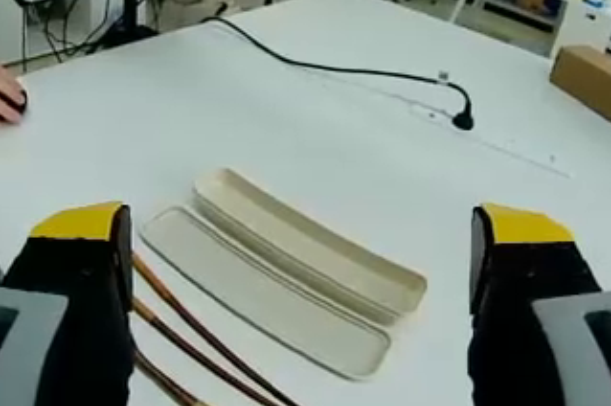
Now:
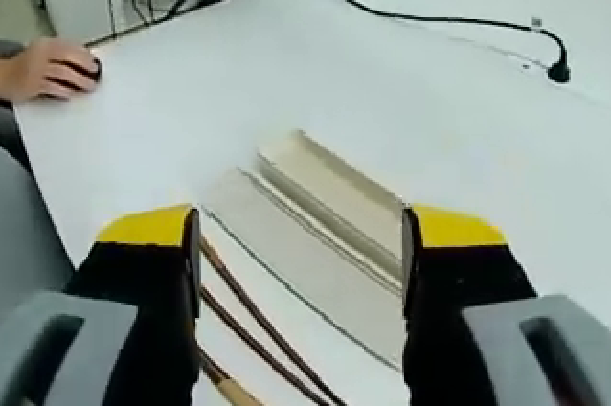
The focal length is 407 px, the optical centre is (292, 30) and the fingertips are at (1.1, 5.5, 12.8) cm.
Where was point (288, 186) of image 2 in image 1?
[227, 223]
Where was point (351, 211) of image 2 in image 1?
[291, 245]
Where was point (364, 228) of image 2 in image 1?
[308, 261]
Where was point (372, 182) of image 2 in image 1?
[305, 218]
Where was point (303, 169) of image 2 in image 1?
[237, 206]
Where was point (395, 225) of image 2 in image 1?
[335, 256]
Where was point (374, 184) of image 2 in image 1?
[307, 220]
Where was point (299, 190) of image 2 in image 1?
[239, 226]
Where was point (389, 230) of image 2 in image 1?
[332, 262]
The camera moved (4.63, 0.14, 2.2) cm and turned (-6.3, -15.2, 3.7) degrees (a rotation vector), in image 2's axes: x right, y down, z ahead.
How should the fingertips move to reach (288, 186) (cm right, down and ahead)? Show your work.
Match in image 1: (227, 223)
Lens distortion: too large to triangulate
Estimated depth ≈ 34.8 cm
Right of the camera ≈ -0.4 cm
Down from the camera ≈ 14.2 cm
Offset = (right, down, depth) − fingertips = (-0.4, 14.2, 34.8) − (1.1, 5.5, 12.8) = (-1.5, 8.7, 22.0) cm
Would closing now pinch that exact spot? no
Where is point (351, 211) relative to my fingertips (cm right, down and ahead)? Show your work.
Match in image 1: (291, 245)
Lens distortion: too large to triangulate
Estimated depth ≈ 32.2 cm
Right of the camera ≈ 5.1 cm
Down from the camera ≈ 15.6 cm
Offset = (right, down, depth) − fingertips = (5.1, 15.6, 32.2) − (1.1, 5.5, 12.8) = (4.0, 10.1, 19.4) cm
Would closing now pinch that exact spot? no
